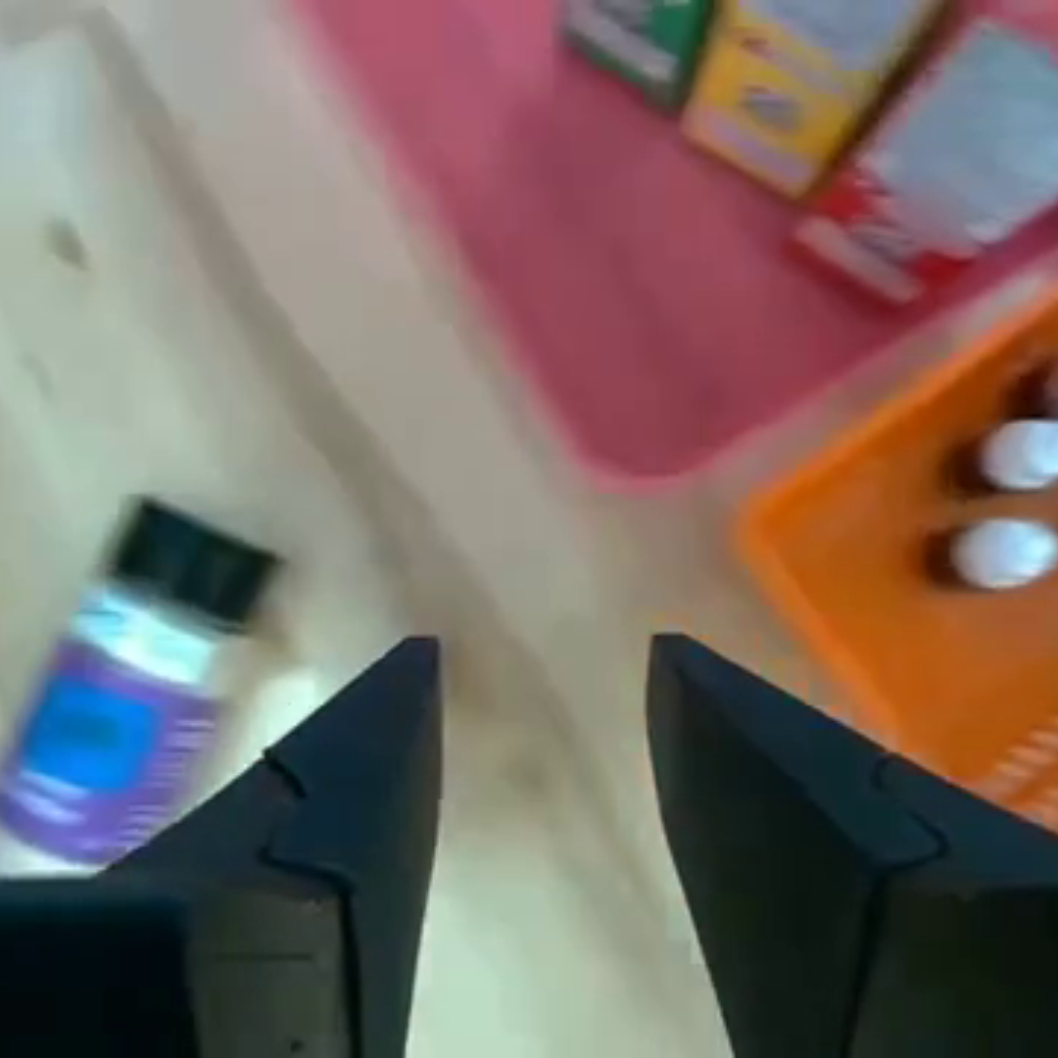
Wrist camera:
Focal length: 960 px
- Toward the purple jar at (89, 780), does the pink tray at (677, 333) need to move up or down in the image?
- Down
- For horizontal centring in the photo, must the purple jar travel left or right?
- Right
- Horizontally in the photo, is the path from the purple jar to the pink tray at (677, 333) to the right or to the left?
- Right
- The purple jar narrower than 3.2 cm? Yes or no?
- No
